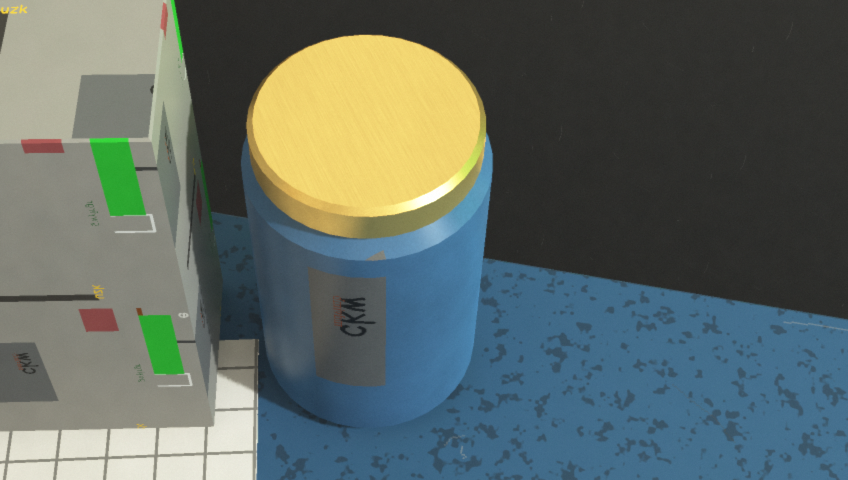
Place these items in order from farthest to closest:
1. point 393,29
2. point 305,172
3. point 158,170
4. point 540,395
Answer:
point 393,29
point 540,395
point 305,172
point 158,170

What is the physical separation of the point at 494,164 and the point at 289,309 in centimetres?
45.3

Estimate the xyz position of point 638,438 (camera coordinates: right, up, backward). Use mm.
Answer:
(81, -75, -495)

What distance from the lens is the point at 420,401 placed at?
18.97 inches

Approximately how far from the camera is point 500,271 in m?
0.54

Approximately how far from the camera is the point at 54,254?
39.7cm

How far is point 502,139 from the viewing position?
0.85m

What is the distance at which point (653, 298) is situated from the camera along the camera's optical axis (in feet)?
1.75

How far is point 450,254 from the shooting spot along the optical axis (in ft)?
1.36

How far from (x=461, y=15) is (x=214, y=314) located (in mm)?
334

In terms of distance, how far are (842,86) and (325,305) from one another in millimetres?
448

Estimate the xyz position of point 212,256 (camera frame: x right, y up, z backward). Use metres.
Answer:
(-0.079, -0.006, -0.493)

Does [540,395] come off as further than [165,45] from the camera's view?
Yes

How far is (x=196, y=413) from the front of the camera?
48.1 cm

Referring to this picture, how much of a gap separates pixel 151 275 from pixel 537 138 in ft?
1.55

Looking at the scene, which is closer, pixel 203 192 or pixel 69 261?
pixel 69 261

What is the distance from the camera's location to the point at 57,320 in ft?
1.40
